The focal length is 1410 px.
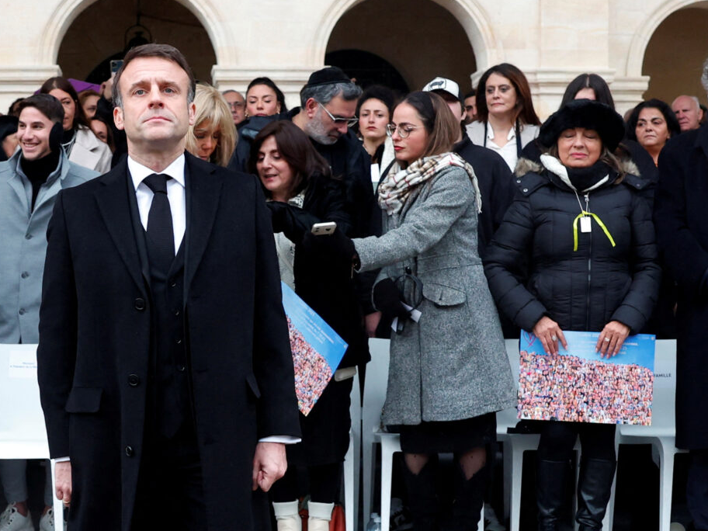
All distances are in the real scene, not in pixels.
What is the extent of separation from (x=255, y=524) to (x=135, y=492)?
1.15 feet

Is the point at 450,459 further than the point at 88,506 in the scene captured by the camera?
Yes

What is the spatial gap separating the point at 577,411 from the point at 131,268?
2905 millimetres

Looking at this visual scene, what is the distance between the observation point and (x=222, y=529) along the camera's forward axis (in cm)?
376

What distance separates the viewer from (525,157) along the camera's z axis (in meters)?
6.66

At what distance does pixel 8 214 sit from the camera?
264 inches

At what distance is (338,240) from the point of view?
6.03m

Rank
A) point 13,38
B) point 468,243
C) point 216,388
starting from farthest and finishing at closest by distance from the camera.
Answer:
point 13,38 → point 468,243 → point 216,388

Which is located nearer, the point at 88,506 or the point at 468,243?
the point at 88,506

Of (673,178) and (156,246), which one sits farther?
(673,178)

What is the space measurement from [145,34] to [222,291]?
19.2m

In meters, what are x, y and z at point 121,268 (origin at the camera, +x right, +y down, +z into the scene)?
(-0.64, 0.01, 3.82)

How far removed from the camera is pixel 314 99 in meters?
7.73

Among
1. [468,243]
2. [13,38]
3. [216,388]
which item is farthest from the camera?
[13,38]

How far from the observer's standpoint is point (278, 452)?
3955 millimetres

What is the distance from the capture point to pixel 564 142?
6.41m

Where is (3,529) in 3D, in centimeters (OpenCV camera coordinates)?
(-175, 131, 683)

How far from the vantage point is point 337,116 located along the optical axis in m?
7.67

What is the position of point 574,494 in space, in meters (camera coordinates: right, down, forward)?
(1.07, 1.13, 7.07)

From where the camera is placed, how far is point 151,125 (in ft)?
12.5

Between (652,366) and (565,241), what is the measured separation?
0.66 meters

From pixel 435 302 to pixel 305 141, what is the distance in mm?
895

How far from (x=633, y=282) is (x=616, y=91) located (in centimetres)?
1412
